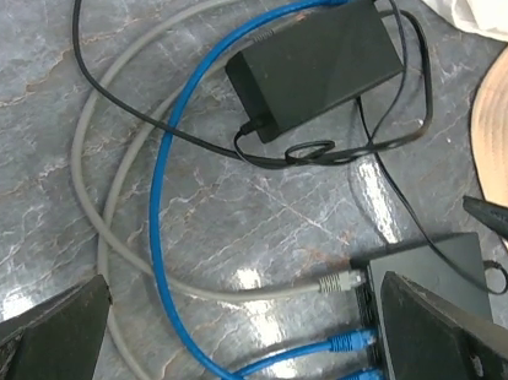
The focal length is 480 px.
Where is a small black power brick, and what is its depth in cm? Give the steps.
Position in the image: (328, 59)
Opposite edges: (241, 103), (386, 29)
Span in the image = √((386 − 241)² + (103 − 29)²) = 163 px
Actual span ≈ 11.0 cm
Distance from the camera = focal length × actual span ÷ span in the image = 480 × 11.0 ÷ 163 = 32.4 cm
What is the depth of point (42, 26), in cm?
29.0
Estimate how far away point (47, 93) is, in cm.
29.0
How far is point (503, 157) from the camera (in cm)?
39.2
